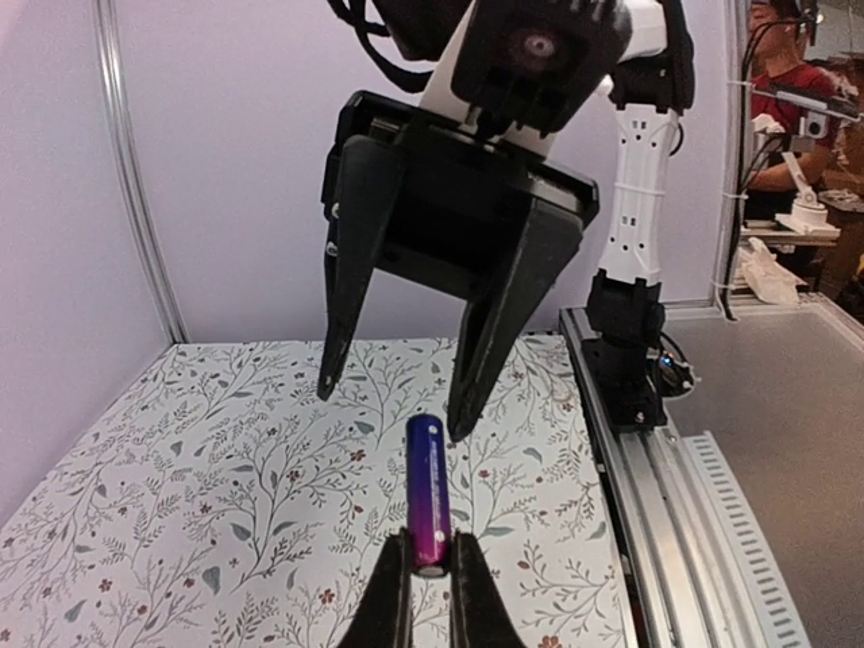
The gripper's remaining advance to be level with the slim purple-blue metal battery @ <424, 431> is 3.1 centimetres.
